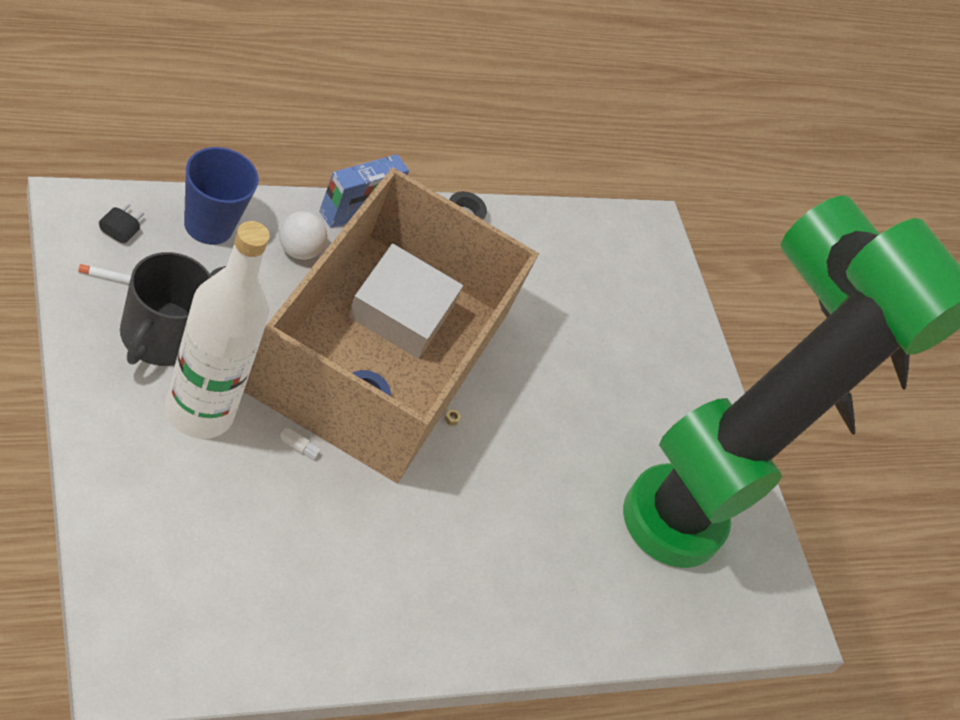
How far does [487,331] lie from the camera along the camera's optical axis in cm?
176.4

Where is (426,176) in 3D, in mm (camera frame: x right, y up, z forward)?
(-113, 389, 3376)

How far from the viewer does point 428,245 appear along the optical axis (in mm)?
1918

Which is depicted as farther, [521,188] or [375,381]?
[521,188]

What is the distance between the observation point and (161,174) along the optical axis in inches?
124.20

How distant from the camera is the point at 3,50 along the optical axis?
10.557 feet

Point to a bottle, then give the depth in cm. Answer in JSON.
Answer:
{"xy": [220, 341], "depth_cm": 157.6}

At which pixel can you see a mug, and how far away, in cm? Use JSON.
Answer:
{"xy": [163, 294], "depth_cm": 178.7}

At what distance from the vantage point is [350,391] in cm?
168.2

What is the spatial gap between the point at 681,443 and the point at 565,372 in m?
0.250

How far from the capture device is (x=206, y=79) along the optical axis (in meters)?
3.344

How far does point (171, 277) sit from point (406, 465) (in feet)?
1.099

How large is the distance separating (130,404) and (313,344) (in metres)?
0.228

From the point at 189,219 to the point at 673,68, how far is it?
7.281 ft

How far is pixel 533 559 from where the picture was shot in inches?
68.97

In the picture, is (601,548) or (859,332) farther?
(601,548)

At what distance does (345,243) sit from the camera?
1.811 m

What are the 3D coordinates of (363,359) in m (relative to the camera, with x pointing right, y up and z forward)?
(-0.134, 0.001, 1.838)

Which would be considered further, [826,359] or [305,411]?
[305,411]
